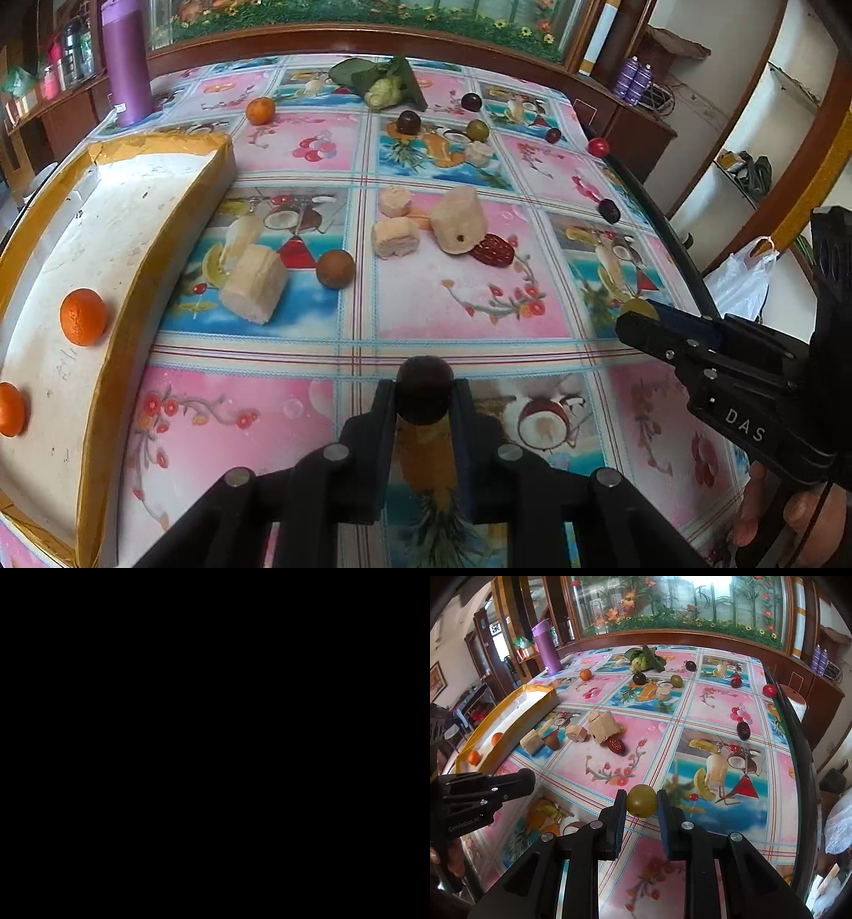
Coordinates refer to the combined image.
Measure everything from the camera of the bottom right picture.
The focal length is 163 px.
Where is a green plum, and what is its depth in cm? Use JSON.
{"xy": [642, 800], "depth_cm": 10.8}
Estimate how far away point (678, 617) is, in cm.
86.6
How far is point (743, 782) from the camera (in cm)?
15.3
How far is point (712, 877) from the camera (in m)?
0.040
